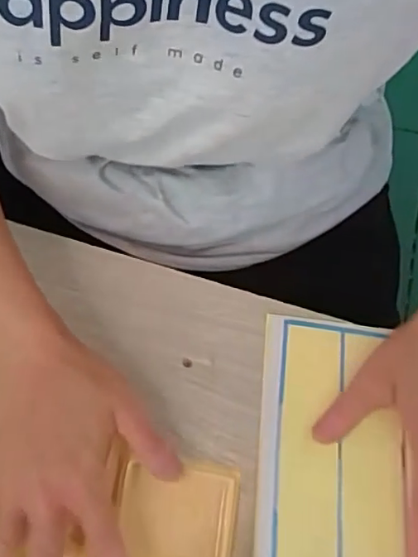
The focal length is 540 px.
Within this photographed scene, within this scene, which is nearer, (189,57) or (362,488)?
(189,57)

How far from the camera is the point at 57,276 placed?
0.409 meters

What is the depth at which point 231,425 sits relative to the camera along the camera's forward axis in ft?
1.292

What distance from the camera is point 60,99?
9.22 inches

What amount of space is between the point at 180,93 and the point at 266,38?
1.99 inches

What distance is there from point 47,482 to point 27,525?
35 mm

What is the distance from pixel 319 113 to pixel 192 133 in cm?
6.1

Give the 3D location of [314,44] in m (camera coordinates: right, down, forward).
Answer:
(0.041, -0.092, 0.204)

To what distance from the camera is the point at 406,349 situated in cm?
38.7

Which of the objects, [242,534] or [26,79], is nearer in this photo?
[26,79]

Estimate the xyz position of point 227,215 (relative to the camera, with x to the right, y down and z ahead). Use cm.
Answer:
(1.2, -4.8, 39.6)

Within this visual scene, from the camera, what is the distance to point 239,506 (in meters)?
0.380

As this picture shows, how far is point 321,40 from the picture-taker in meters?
0.202

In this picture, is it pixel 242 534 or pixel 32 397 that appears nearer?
pixel 32 397

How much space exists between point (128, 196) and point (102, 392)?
13.8 cm

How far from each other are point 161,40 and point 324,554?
0.324 meters

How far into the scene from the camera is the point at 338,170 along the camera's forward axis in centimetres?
41.0

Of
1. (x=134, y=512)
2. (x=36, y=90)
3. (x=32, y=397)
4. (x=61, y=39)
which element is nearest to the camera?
(x=61, y=39)

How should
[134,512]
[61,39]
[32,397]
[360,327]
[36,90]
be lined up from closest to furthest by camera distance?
[61,39], [36,90], [32,397], [134,512], [360,327]

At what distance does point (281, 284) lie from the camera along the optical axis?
475 millimetres

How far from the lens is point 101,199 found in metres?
0.405

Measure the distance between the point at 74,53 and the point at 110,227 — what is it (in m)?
0.230

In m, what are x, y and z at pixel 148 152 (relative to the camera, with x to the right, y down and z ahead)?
(-0.034, -0.070, 0.289)
